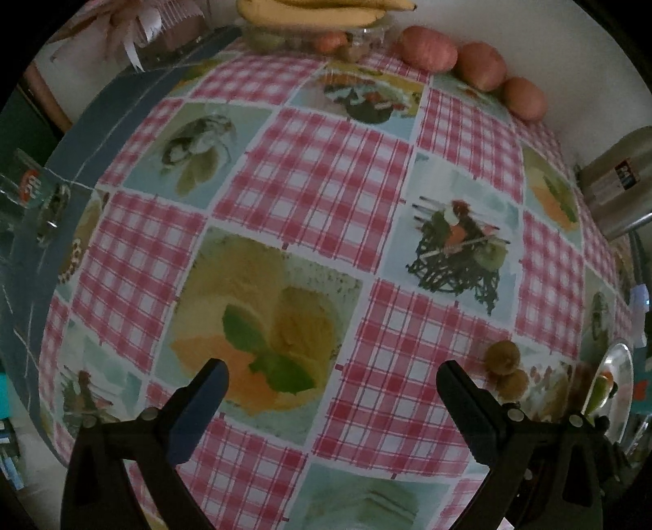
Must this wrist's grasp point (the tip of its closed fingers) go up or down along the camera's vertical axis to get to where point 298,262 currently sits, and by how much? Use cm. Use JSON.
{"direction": "up", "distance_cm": 5.0}

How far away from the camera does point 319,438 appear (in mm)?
136

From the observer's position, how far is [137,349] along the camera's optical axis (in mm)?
136

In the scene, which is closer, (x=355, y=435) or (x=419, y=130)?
(x=355, y=435)

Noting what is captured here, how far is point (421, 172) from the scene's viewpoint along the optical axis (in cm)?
17.6

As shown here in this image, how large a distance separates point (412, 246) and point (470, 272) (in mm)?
49

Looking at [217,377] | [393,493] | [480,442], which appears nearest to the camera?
[480,442]

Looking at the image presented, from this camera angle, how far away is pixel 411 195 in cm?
17.1

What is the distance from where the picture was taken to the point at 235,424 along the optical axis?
13.4cm

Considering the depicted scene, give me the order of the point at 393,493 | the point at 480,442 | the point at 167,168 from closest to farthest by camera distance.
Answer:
the point at 480,442 < the point at 393,493 < the point at 167,168

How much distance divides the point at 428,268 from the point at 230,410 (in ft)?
0.525

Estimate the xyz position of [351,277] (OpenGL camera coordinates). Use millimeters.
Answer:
(13, 6, -157)

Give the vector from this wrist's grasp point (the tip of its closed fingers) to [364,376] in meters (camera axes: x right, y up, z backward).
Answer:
(0.021, -0.020, -0.015)

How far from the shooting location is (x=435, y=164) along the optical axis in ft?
0.585

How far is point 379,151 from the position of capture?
176 mm

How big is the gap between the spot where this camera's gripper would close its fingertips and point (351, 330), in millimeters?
26

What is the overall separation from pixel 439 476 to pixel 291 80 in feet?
1.228

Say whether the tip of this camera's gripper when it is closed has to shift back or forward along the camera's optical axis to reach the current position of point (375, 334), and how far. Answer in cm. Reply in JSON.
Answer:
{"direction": "forward", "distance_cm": 2.1}

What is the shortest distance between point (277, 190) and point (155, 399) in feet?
0.567

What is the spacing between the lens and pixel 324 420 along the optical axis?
5.45 inches

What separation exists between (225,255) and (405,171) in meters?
0.147

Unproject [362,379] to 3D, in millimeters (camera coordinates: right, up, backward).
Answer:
(20, -57, -145)

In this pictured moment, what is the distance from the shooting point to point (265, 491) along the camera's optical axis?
0.405 feet

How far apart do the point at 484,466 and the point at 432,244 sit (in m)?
0.186

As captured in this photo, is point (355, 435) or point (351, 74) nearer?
point (355, 435)

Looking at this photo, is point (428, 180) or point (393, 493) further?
point (428, 180)

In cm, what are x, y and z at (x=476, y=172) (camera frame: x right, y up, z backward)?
(13.2, 10.3, -18.1)
